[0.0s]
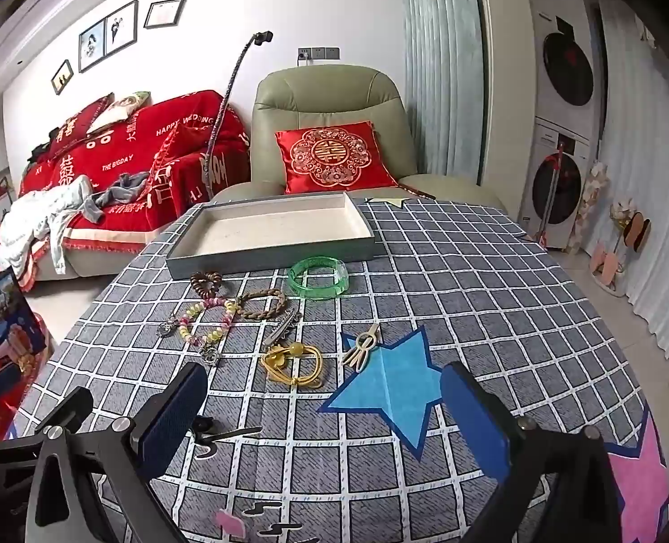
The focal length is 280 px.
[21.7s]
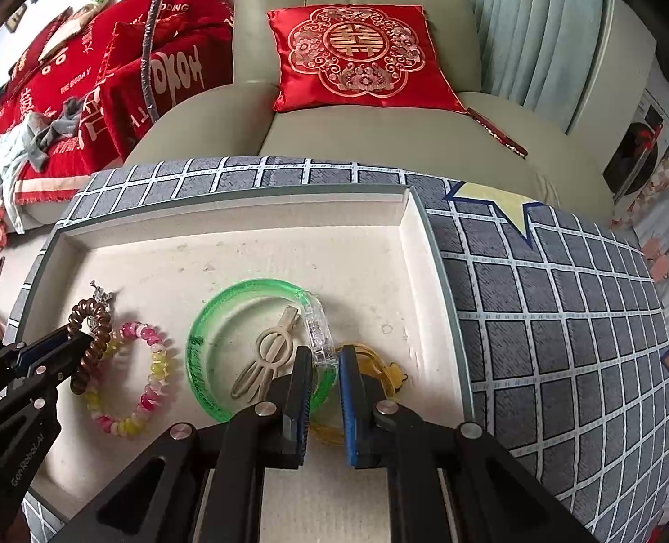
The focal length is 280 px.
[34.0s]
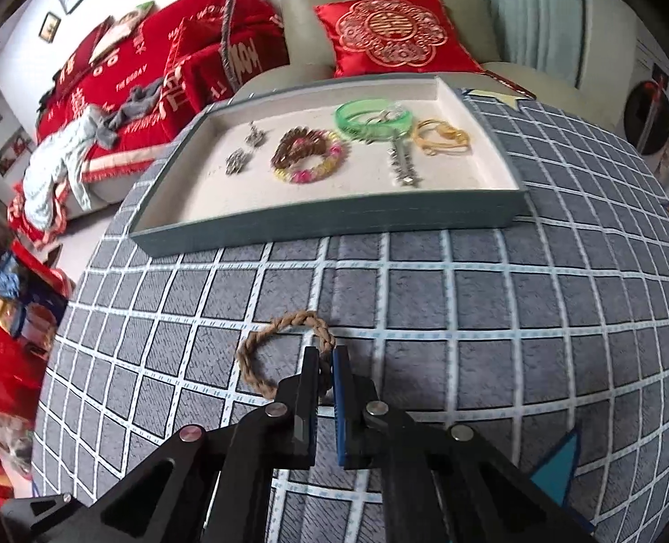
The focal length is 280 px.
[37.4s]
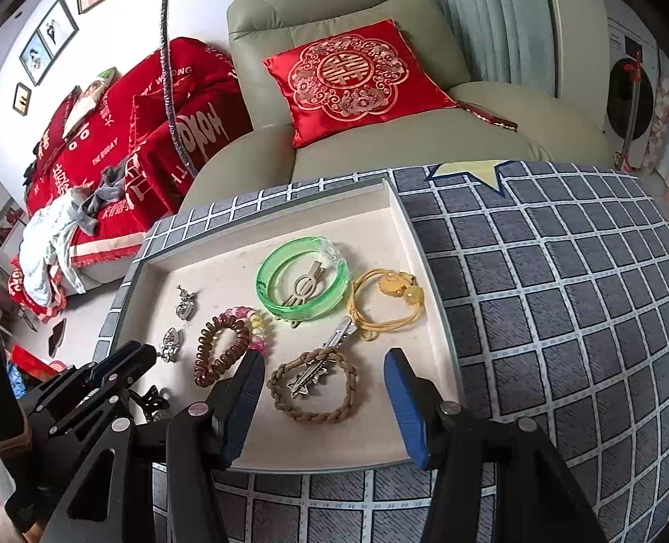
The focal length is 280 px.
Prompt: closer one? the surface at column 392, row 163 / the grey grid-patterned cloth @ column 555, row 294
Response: The grey grid-patterned cloth @ column 555, row 294.

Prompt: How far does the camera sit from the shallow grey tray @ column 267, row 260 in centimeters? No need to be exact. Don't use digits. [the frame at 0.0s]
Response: Thirty-six centimetres.

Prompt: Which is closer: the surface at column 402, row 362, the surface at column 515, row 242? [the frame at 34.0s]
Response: The surface at column 402, row 362.

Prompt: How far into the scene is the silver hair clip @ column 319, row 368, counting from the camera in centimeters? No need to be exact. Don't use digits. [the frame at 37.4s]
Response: Seventeen centimetres.

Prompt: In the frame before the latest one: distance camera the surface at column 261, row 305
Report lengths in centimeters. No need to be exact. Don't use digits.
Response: Sixteen centimetres.

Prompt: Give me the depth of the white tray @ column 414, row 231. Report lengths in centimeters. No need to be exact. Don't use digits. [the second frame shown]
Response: Sixteen centimetres.

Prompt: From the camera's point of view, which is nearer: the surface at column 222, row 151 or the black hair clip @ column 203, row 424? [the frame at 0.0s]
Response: The black hair clip @ column 203, row 424.

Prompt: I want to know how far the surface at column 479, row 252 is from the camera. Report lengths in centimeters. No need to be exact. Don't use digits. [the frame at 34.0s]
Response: Sixteen centimetres.

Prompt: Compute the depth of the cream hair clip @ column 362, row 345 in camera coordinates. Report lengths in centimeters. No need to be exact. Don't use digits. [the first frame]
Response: Twenty-five centimetres.

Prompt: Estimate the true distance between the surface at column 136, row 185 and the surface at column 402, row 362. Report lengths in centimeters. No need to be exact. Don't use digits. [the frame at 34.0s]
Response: Thirty-seven centimetres.

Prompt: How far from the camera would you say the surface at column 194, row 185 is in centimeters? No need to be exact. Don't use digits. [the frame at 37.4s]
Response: Fifty-five centimetres.

